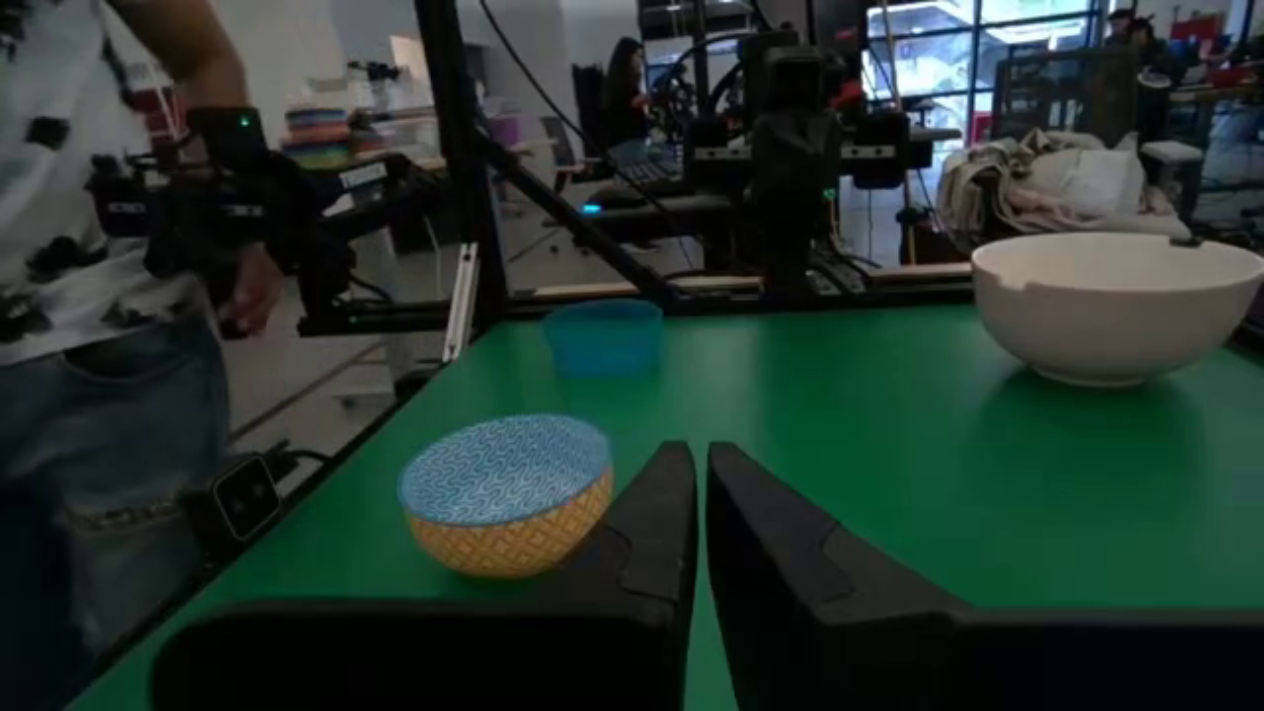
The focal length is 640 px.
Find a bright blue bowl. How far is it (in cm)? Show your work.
Location: (603, 334)
Edge pixels: (548, 337), (660, 337)
Apparent size = 660 - 548 = 112 px
Actual size: about 11.0 cm
Distance = focal length * actual size / apparent size = 640 * 11.0 / 112 = 62.9 cm
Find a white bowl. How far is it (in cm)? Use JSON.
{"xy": [1108, 305], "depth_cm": 42.3}
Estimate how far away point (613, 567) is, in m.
0.063
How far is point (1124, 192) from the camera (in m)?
1.833
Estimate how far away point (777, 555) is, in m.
0.071
